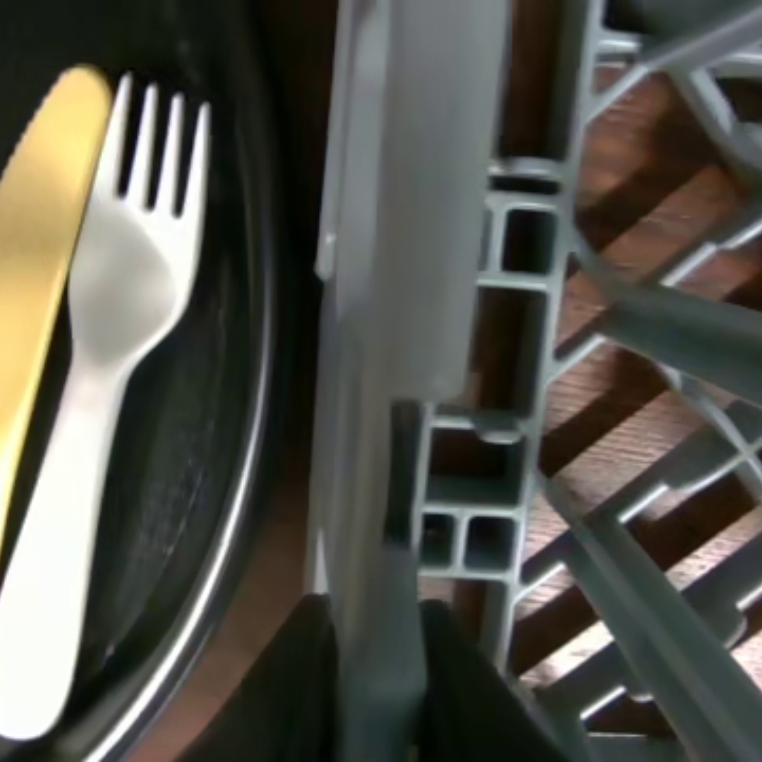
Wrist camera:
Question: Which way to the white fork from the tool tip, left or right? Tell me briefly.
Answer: Left, I think.

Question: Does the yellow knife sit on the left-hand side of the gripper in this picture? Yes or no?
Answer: Yes

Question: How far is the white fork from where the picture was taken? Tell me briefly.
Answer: Maybe 0.148 metres.

